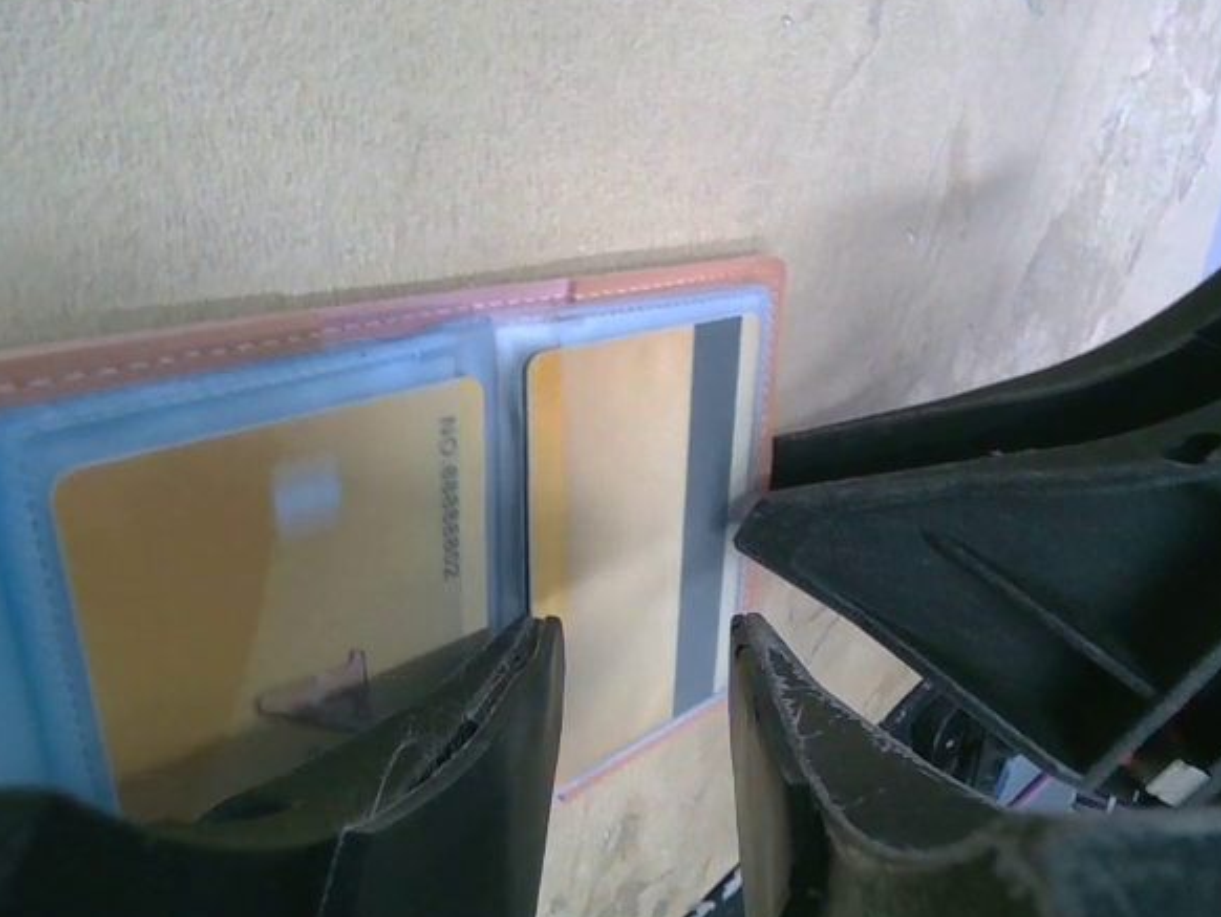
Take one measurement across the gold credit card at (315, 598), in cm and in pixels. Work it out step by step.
Physical size ≈ 5.3 cm
Edges: (85, 653), (486, 558)
Size in the image = √((486 − 85)² + (653 − 558)²) = 412 px
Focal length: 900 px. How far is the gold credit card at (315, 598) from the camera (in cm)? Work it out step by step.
Distance = focal length × physical size / size in the image = 900 × 5.3 / 412 = 11.6 cm
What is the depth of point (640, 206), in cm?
15.4
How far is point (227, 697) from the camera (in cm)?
10.9
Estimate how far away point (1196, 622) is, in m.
0.157
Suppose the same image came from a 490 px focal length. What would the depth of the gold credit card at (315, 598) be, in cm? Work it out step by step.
Distance = focal length × physical size / size in the image = 490 × 5.3 / 412 = 6.3 cm
